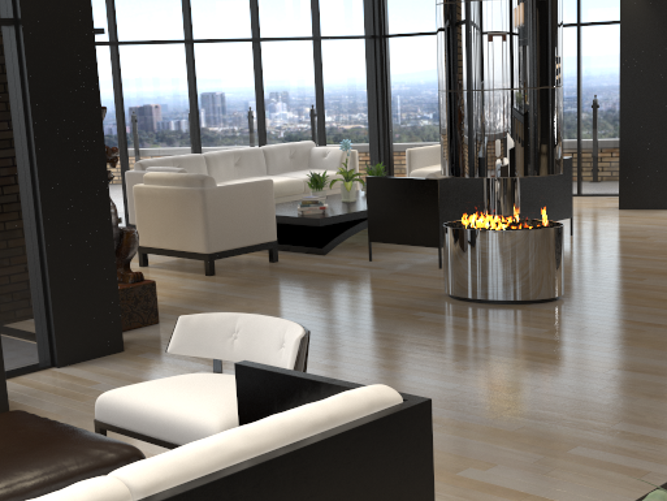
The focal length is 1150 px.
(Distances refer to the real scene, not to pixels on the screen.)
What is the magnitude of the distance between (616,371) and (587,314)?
1455 millimetres

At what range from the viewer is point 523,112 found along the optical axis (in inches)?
308

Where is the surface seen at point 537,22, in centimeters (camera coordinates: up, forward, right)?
(150, 774, 136)

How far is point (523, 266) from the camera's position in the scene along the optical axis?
7985 millimetres

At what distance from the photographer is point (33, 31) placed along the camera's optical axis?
6650 mm

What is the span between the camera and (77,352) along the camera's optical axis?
700 cm

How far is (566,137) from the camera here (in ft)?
46.2

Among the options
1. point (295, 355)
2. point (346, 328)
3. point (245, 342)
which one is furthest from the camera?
point (346, 328)

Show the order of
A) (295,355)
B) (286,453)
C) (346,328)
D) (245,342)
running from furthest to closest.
(346,328)
(245,342)
(295,355)
(286,453)

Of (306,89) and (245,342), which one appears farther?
(306,89)

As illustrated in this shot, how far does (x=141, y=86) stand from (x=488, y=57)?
17.5 feet

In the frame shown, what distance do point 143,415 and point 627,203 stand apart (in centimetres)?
914

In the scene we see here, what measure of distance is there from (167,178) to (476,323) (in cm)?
368

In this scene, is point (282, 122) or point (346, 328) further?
point (282, 122)

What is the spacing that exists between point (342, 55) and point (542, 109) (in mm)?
6800

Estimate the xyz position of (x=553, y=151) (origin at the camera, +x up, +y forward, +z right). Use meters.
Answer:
(0.67, 7.90, 1.50)

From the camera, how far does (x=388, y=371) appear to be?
646 cm

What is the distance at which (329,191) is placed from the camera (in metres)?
13.0

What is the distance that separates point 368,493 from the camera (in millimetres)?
3121

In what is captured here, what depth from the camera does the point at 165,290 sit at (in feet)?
30.3

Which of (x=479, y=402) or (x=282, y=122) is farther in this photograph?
(x=282, y=122)

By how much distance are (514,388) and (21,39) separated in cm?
338

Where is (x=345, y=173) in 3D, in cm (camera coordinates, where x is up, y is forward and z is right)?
(76, 1159, 12)
